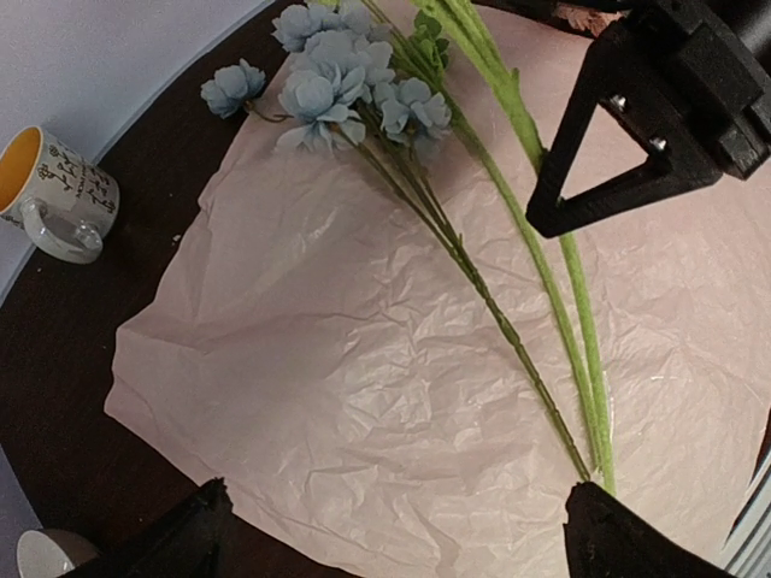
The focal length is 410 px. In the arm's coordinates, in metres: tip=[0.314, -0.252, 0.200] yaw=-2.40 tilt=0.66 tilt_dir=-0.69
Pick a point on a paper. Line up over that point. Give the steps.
Paper: pixel (315, 360)
Going straight down, the gripper lands at: (426, 438)
Gap right in the image ~ -0.080 m
Gap up in the image ~ 0.054 m
Image right, in the arm's axes = (cos(yaw), sin(yaw)) = (cos(-2.40), sin(-2.40)) = (-0.737, -0.675)
Image up, in the arm's axes = (-sin(yaw), cos(yaw)) = (0.675, -0.737)
Move = gap right * image right + gap up * image up = -0.080 * (-0.737, -0.675) + 0.054 * (0.675, -0.737) = (0.095, 0.014) m
New position = tip + move = (0.314, -0.252) + (0.095, 0.014) = (0.409, -0.238) m
Length of the move = sqrt(0.095**2 + 0.014**2) = 0.096 m
Lined up before moving (within 0.02 m)? 0.096 >= 0.02, so no
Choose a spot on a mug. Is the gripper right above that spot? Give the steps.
Mug: pixel (63, 199)
Going straight down, the gripper lands at: (426, 438)
Gap right in the image ~ -0.301 m
Gap up in the image ~ 0.173 m
Image right, in the arm's axes = (cos(yaw), sin(yaw)) = (cos(-2.40), sin(-2.40)) = (-0.737, -0.675)
Image up, in the arm's axes = (-sin(yaw), cos(yaw)) = (0.675, -0.737)
Move = gap right * image right + gap up * image up = -0.301 * (-0.737, -0.675) + 0.173 * (0.675, -0.737) = (0.339, 0.076) m
New position = tip + move = (0.314, -0.252) + (0.339, 0.076) = (0.653, -0.176) m
Length of the move = sqrt(0.339**2 + 0.076**2) = 0.347 m
Lined up (within 0.02 m)? 0.347 >= 0.02, so no
